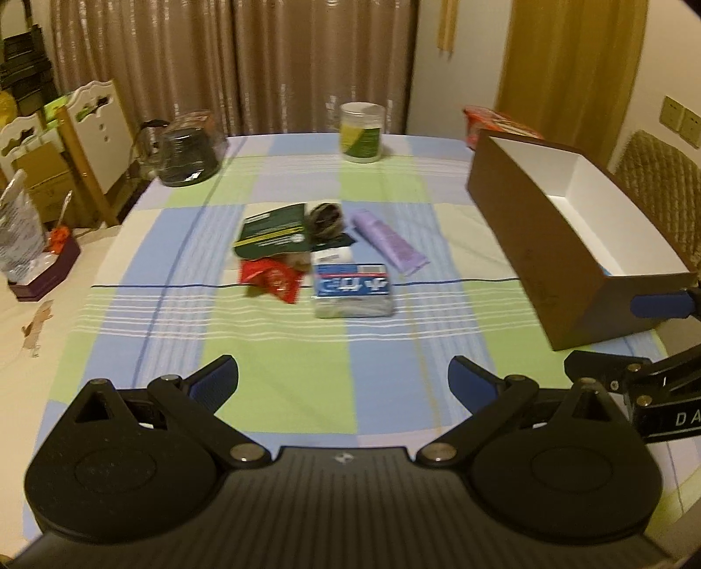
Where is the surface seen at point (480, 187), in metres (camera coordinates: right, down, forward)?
(0.219, -0.148, 0.478)

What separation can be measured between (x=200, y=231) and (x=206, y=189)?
0.121 meters

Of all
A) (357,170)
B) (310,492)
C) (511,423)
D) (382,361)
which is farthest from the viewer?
(357,170)

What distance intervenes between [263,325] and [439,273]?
0.216 m

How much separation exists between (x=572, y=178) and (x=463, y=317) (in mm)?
437

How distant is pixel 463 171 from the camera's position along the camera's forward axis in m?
0.584

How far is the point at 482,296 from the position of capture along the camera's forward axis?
36.4cm

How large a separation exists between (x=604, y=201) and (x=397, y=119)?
123.0cm

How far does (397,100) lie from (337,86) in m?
0.292

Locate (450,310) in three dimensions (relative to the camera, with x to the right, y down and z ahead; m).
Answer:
(0.118, 0.034, 0.348)

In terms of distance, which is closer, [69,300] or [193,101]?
[69,300]

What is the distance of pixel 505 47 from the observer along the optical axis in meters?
0.564

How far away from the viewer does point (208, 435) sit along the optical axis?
6.4cm

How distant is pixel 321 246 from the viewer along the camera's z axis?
401 millimetres

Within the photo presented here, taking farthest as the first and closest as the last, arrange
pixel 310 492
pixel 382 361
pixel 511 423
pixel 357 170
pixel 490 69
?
pixel 490 69, pixel 357 170, pixel 382 361, pixel 511 423, pixel 310 492

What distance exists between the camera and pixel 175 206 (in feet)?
1.558

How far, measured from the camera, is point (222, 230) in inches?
17.14

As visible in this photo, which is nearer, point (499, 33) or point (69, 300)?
point (499, 33)

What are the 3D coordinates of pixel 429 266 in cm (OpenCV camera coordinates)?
(10.6, -1.6, 39.6)

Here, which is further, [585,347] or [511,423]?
[585,347]

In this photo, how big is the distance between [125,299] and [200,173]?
0.909ft

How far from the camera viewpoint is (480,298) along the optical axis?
0.361 metres

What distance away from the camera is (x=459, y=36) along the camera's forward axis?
30.30 inches
